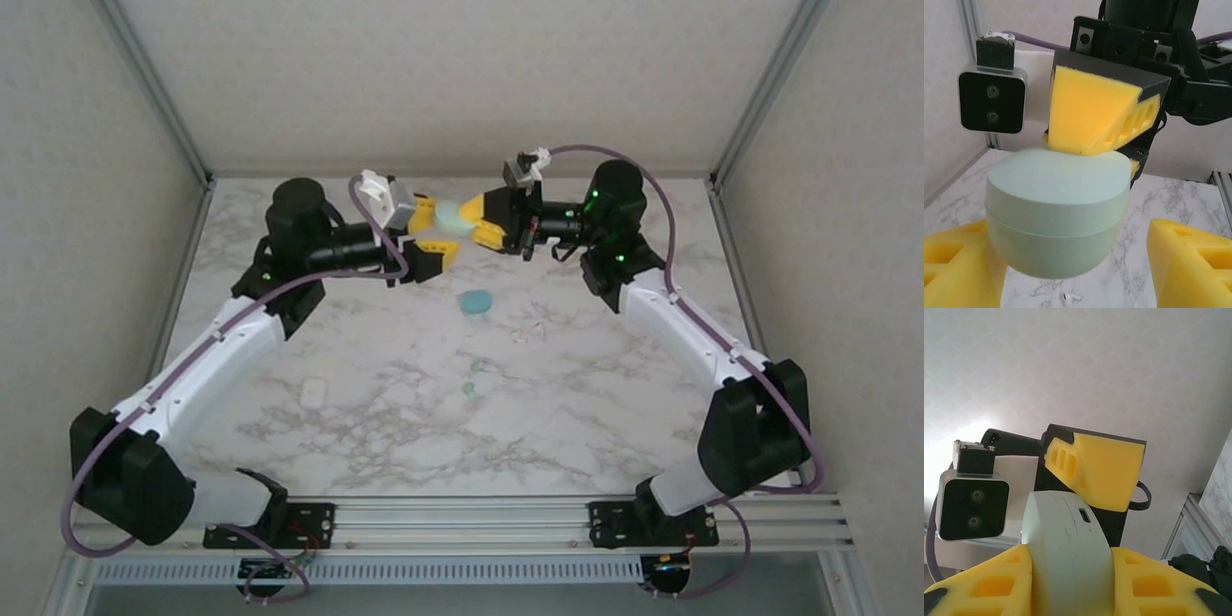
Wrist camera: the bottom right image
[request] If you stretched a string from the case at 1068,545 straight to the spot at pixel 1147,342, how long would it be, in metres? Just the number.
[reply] 0.644
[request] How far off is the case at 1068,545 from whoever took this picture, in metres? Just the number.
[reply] 0.075
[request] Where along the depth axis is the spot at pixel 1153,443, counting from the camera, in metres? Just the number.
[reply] 0.713
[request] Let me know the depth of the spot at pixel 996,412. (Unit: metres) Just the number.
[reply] 0.671
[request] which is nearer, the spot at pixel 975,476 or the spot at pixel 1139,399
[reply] spot at pixel 975,476
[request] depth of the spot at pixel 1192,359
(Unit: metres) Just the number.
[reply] 0.630
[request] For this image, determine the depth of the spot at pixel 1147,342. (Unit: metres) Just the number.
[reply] 0.613
